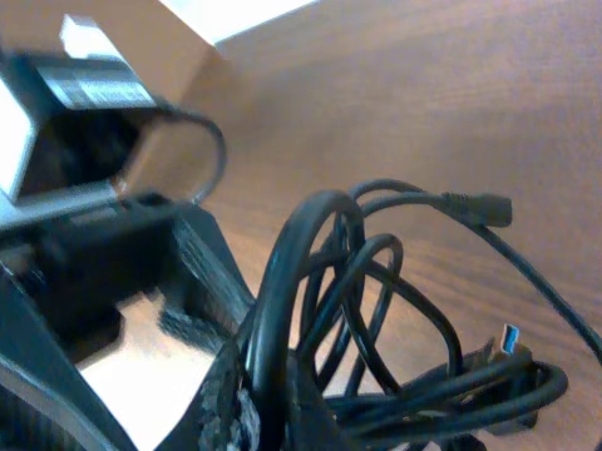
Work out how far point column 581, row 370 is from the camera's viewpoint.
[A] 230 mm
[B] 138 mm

A

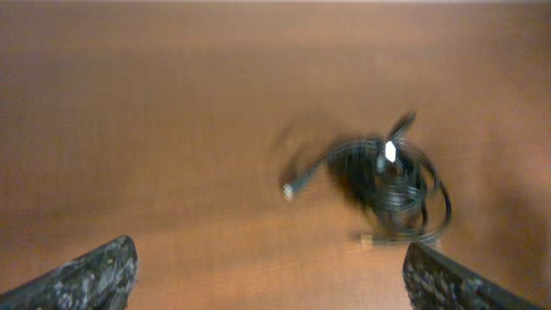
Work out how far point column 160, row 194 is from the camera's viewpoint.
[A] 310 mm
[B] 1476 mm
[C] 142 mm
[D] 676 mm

A

